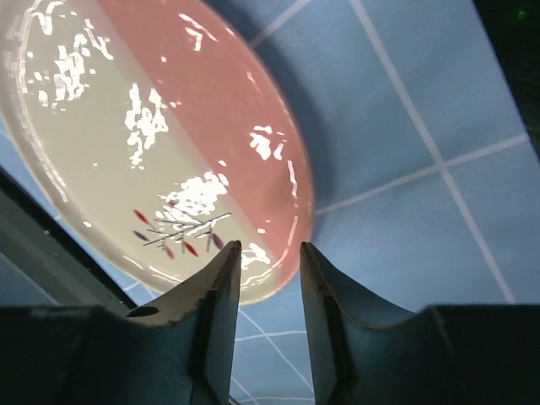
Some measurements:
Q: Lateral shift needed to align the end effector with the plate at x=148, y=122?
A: Left by 6.7 centimeters
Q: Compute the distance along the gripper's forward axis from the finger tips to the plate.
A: 7.2 centimeters
